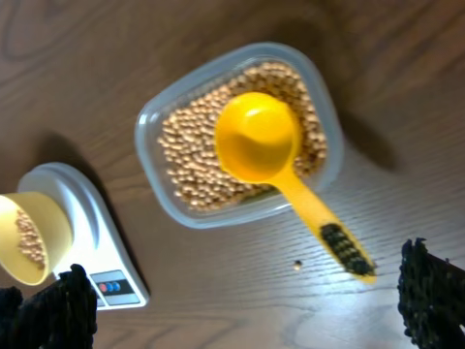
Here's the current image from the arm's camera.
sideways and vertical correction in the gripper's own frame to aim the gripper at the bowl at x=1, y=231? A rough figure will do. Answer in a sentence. In the end effector's frame, pointing the fingers straight at the bowl at x=1, y=231 calls for a shift of 30cm to the left and 17cm down.
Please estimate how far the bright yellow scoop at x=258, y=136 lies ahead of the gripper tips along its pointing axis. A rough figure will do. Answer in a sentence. The forward offset of the bright yellow scoop at x=258, y=136 from the gripper's fingertips along the gripper's axis is 15cm.
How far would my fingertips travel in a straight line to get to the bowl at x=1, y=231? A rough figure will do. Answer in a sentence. Measured at the fingertips, my distance to the bowl at x=1, y=231 is 44cm.
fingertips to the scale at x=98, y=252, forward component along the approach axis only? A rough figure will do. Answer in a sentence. The along-axis distance from the fingertips to the scale at x=98, y=252 works out to 25cm.
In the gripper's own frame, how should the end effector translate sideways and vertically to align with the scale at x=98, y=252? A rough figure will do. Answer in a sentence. In gripper coordinates, pointing the fingers straight at the scale at x=98, y=252 calls for a shift of 18cm to the left and 19cm down.
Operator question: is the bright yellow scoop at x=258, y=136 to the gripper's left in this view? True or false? False.
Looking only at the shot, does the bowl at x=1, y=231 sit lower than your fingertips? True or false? False.
